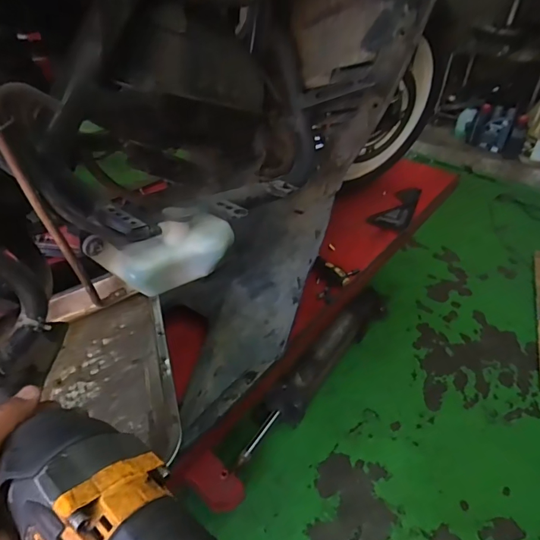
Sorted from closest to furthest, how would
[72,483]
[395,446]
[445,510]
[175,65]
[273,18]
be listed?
[72,483] → [175,65] → [273,18] → [445,510] → [395,446]

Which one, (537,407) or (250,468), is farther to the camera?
(537,407)

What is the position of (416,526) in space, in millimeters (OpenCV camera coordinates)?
(305, 535, 884)

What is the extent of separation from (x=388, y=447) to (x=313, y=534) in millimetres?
270

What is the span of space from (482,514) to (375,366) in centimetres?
40.5

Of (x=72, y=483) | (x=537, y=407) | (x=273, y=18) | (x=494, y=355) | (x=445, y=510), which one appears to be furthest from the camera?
(x=494, y=355)

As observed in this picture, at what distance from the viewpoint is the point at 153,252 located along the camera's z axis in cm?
42.7

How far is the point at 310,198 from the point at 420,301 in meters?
0.768

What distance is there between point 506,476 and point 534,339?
480mm

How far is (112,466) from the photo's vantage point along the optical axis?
0.826 ft

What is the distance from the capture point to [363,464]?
3.226 ft

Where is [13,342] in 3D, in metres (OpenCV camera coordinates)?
(-0.227, 0.064, 0.374)

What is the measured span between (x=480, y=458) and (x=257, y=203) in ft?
2.849

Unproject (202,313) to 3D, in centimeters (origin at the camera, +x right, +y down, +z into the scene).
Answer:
(-10.9, 7.0, 68.5)

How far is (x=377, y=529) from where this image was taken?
871 mm

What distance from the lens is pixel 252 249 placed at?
750 mm

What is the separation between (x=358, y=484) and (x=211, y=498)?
0.336 metres

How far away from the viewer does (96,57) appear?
354mm

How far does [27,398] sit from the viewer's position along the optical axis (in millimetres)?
306

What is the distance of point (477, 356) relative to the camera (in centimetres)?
126.1

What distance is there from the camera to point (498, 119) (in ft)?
6.132

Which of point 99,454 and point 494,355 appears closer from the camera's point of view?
point 99,454
